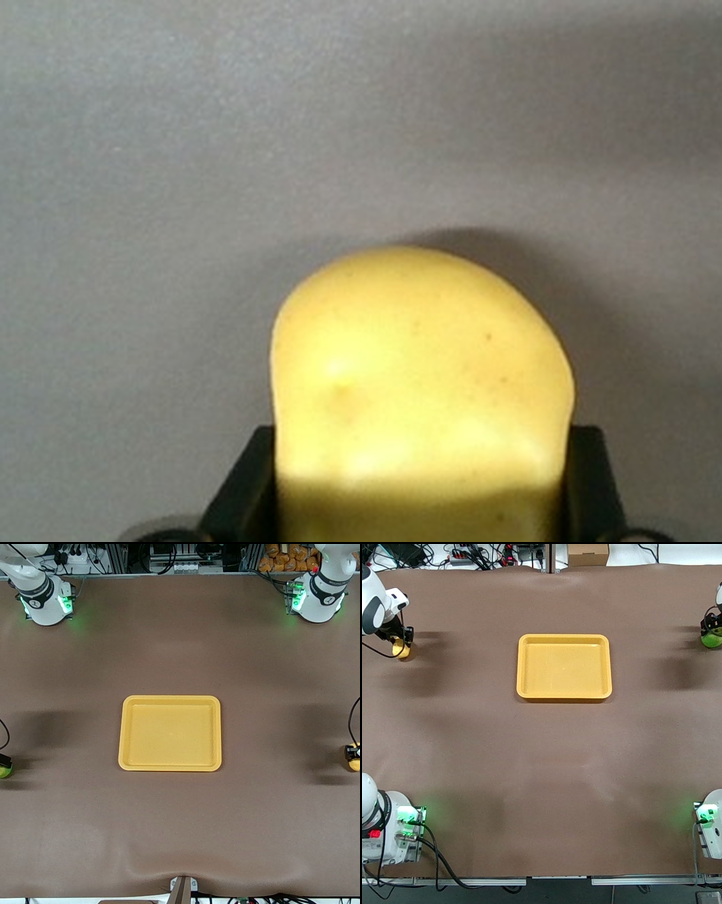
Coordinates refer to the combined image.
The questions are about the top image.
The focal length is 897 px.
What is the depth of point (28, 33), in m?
0.176
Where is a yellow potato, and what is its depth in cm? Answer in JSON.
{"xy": [421, 395], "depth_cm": 13.4}
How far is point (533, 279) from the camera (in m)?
0.170
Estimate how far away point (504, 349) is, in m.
0.138
